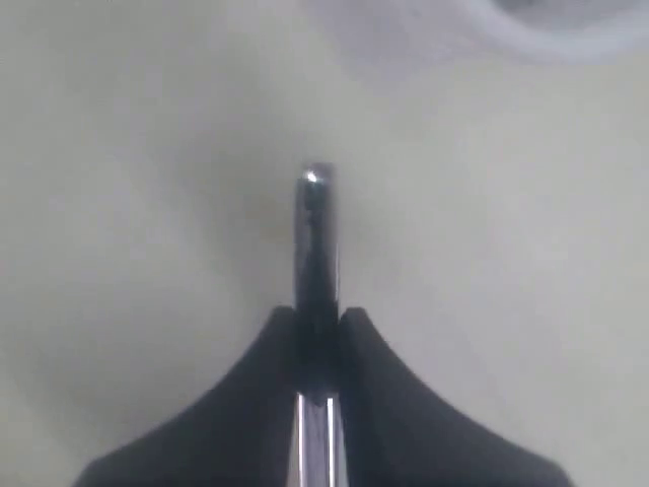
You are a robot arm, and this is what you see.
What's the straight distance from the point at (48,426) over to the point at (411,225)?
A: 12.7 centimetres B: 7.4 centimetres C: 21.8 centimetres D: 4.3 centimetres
A

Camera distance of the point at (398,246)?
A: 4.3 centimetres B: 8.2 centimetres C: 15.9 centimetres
C

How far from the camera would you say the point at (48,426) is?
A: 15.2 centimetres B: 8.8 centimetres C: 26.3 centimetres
A

